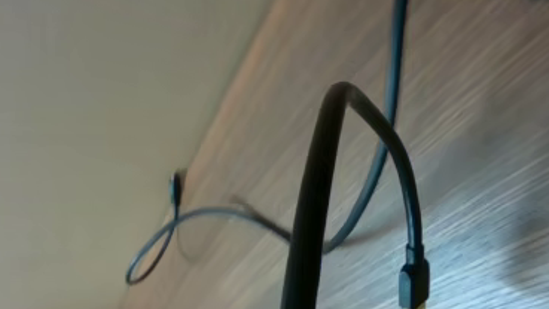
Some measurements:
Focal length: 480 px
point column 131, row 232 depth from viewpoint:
66.6 cm
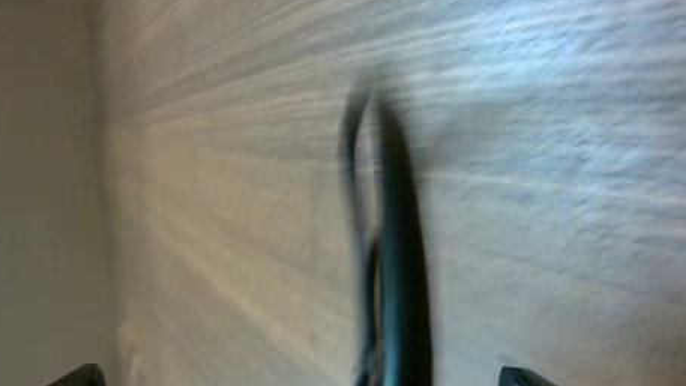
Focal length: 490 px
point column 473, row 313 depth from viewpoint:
14.6 cm
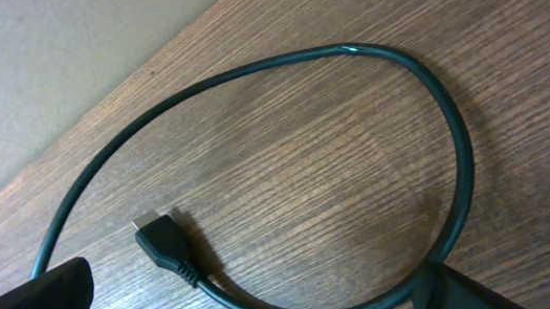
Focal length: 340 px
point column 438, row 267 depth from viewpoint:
9.0 cm
